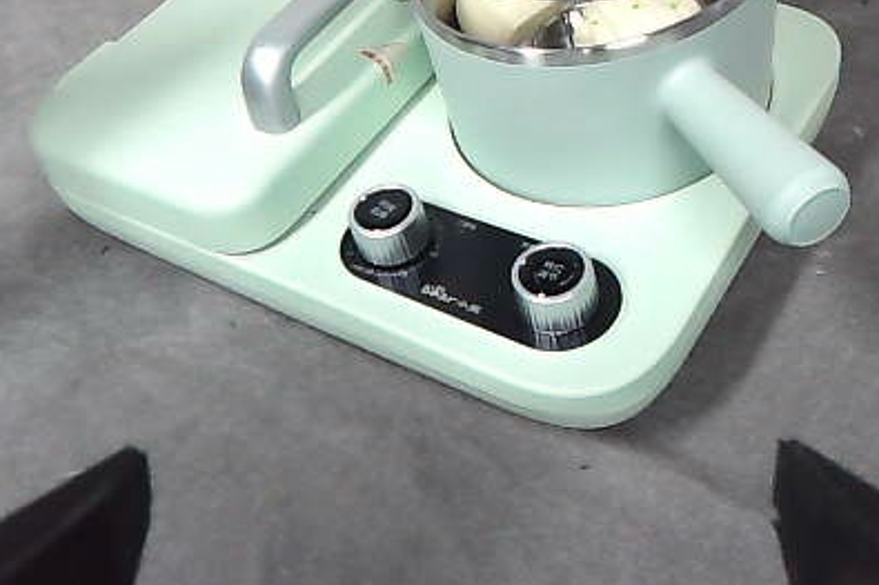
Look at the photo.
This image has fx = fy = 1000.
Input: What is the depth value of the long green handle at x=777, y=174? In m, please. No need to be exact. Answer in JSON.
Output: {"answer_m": 0.35}
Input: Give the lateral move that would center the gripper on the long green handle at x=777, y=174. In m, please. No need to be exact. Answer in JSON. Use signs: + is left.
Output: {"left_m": -0.11}
